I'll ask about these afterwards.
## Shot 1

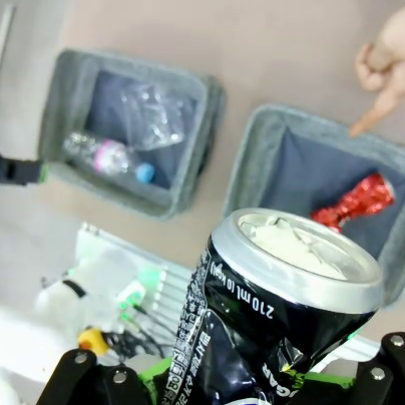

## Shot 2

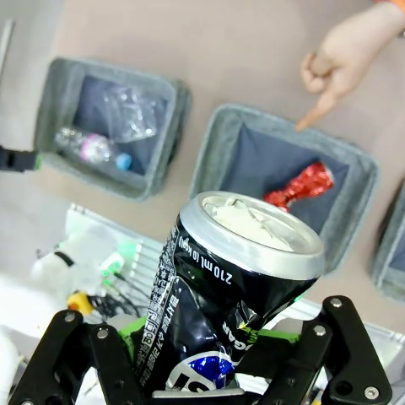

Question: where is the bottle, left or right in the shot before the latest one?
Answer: left

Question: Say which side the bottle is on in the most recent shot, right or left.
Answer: left

